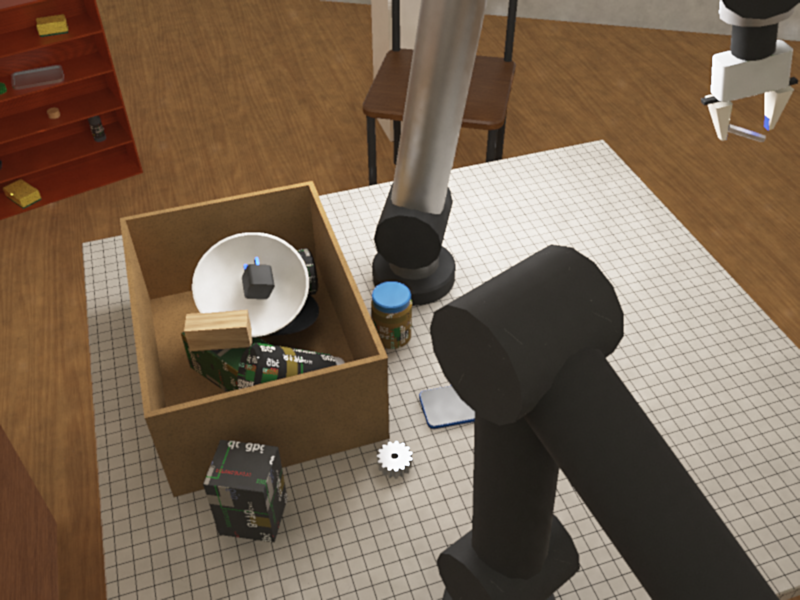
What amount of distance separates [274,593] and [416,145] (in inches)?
24.50

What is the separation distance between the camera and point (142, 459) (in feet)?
3.622

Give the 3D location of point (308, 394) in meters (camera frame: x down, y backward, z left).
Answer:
(0.119, -1.007, 0.115)

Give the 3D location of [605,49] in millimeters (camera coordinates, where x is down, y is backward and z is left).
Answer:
(-1157, -3702, -949)

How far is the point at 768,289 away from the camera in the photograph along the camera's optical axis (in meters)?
2.533

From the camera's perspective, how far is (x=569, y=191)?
1543mm

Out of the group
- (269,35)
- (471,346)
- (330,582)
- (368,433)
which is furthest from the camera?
(269,35)

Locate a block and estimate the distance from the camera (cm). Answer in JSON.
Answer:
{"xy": [218, 330], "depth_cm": 107.3}

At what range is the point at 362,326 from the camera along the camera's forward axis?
42.89 inches

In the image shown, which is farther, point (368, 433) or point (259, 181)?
point (259, 181)

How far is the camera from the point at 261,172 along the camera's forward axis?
9.876 feet

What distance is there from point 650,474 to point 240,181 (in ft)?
8.464

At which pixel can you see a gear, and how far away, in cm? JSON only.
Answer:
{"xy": [394, 460], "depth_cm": 107.7}

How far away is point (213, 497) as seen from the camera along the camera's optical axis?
957 mm

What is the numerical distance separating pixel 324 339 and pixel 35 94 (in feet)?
6.731

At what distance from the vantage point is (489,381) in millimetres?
591

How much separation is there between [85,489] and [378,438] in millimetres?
1215

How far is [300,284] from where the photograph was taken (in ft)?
3.883

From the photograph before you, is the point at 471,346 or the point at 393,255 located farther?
the point at 393,255
